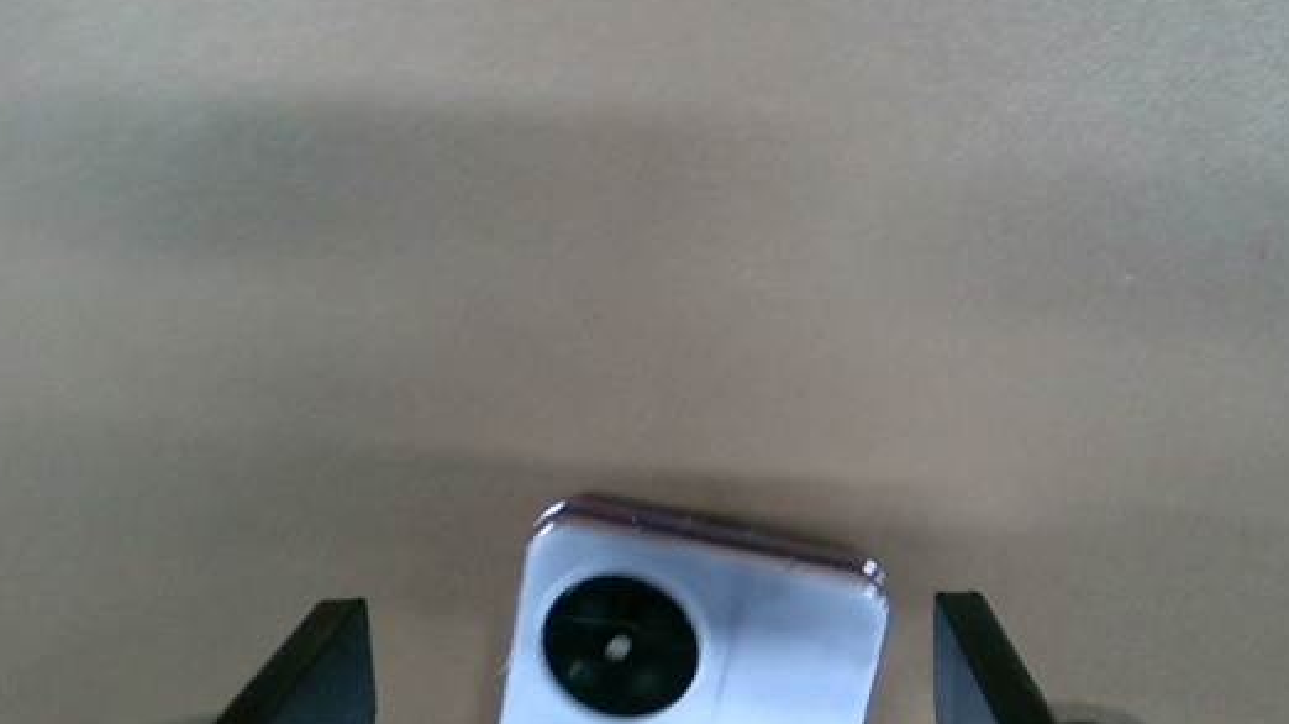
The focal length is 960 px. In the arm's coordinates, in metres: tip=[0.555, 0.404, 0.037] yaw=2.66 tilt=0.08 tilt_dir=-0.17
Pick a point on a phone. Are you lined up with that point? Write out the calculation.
Phone: at (697, 653)
Going straight down, the gripper lands at: (669, 555)
Gap right in the picture ≈ 0.005 m
Gap up in the picture ≈ -0.020 m
Picture right, in the arm's axes = (cos(yaw), sin(yaw)) = (cos(2.66), sin(2.66)) = (-0.886, 0.463)
Picture up, in the arm's axes = (-sin(yaw), cos(yaw)) = (-0.463, -0.886)
Move = gap right · picture right + gap up · picture up = 0.005 · (-0.886, 0.463) + (-0.020) · (-0.463, -0.886) = (0.005, 0.020) m
New position = tip + move = (0.555, 0.404) + (0.005, 0.020) = (0.560, 0.424) m
Length of the move = √(0.005² + 0.020²) = 0.021 m
Lined up (within 0.02 m)? 0.021 ≥ 0.02, so no
